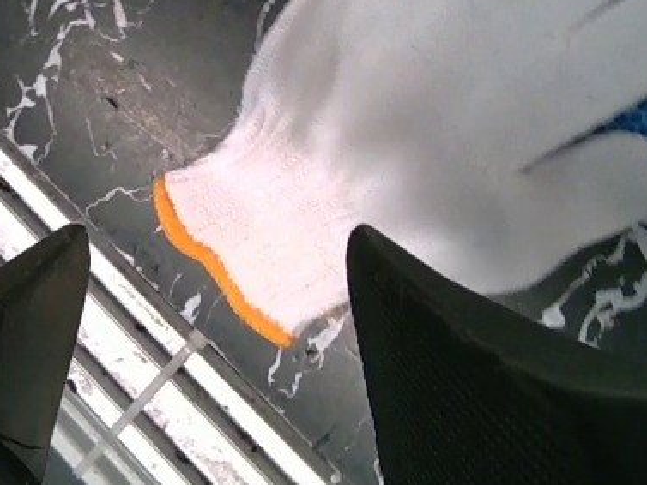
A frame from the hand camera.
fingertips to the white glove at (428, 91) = 4.3 inches
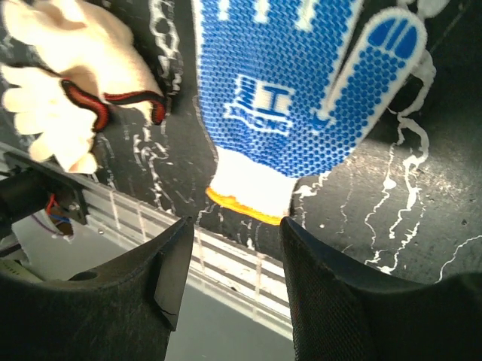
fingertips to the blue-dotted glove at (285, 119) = 3.3 inches
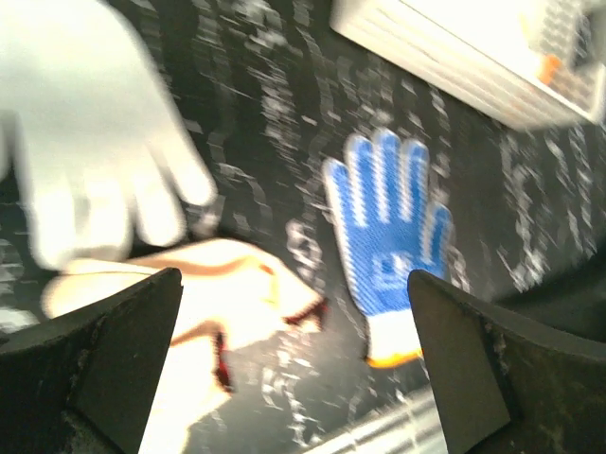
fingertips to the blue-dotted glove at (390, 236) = 9.2 inches
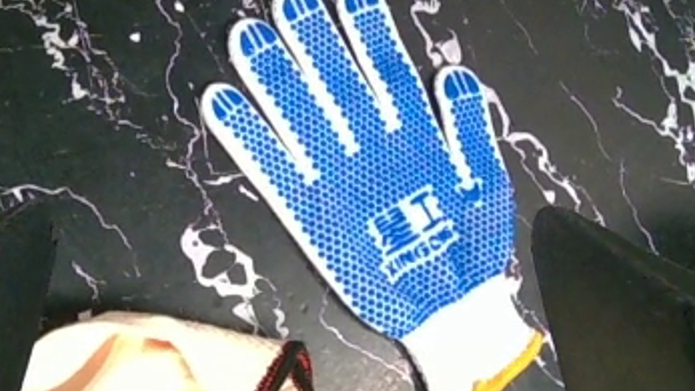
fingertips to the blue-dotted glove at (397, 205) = 9.6 inches
